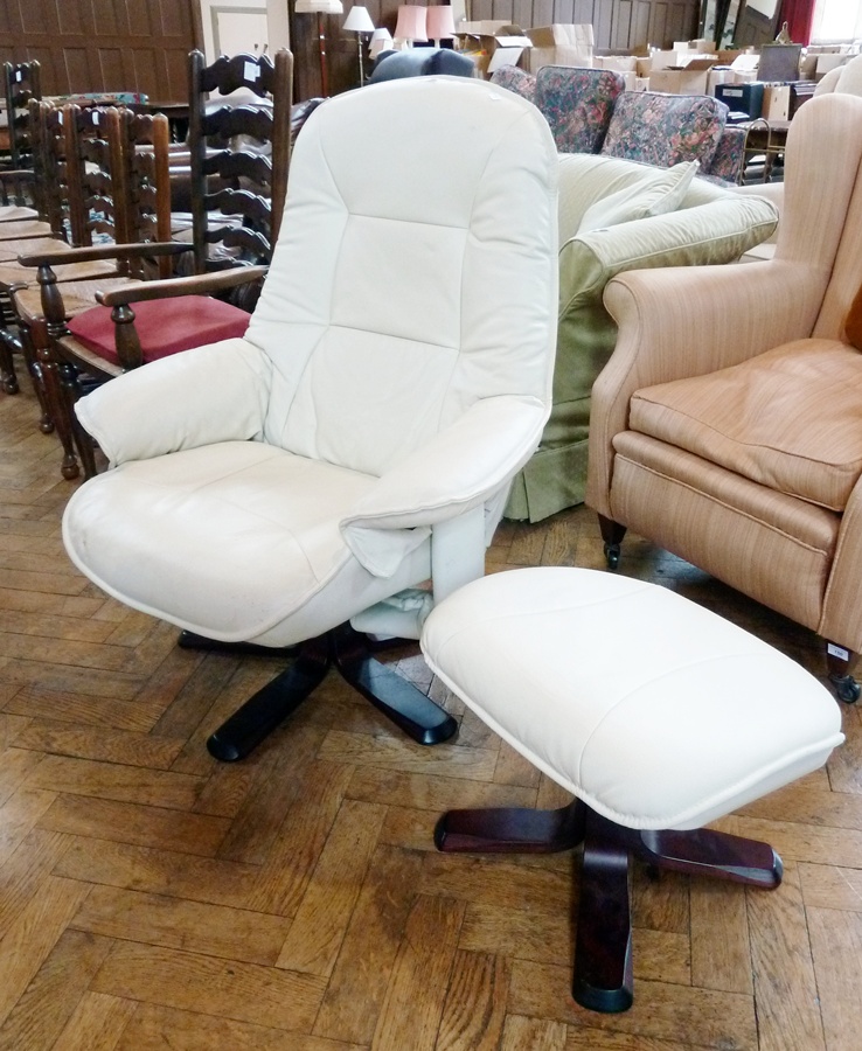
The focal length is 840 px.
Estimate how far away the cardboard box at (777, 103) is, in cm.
540.6
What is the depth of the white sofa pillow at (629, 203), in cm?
213.1
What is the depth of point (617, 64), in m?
7.30
